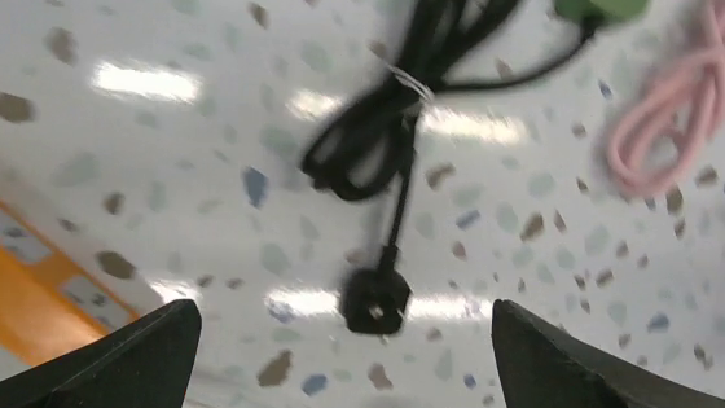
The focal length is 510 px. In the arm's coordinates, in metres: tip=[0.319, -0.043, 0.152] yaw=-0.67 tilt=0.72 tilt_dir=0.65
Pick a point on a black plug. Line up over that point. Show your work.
Black plug: at (376, 297)
Spot straight below the gripper: (298, 230)
Gap right in the picture ≈ 0.041 m
Gap up in the picture ≈ -0.035 m
Picture right, in the arm's axes = (cos(yaw), sin(yaw)) = (cos(-0.67), sin(-0.67)) = (0.784, -0.621)
Picture up, in the arm's axes = (-sin(yaw), cos(yaw)) = (0.621, 0.784)
Move = gap right × picture right + gap up × picture up = 0.041 × (0.784, -0.621) + (-0.035) × (0.621, 0.784) = (0.010, -0.053) m
Goal = tip + move = (0.319, -0.043) + (0.010, -0.053) = (0.329, -0.096) m
Length of the move = √(0.010² + (-0.053)²) = 0.054 m
Lined up already (within 0.02 m)? 0.054 ≥ 0.02, so no
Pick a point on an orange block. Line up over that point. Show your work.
Orange block: at (13, 285)
Spot straight below the gripper: (298, 230)
Gap right in the picture ≈ -0.128 m
Gap up in the picture ≈ -0.015 m
Picture right, in the arm's axes = (cos(yaw), sin(yaw)) = (cos(-0.67), sin(-0.67)) = (0.784, -0.621)
Picture up, in the arm's axes = (-sin(yaw), cos(yaw)) = (0.621, 0.784)
Move = gap right × picture right + gap up × picture up = -0.128 × (0.784, -0.621) + (-0.015) × (0.621, 0.784) = (-0.110, 0.068) m
Goal = tip + move = (0.319, -0.043) + (-0.110, 0.068) = (0.209, 0.025) m
Length of the move = √((-0.110)² + 0.068²) = 0.129 m
Lined up already (within 0.02 m)? 0.129 ≥ 0.02, so no
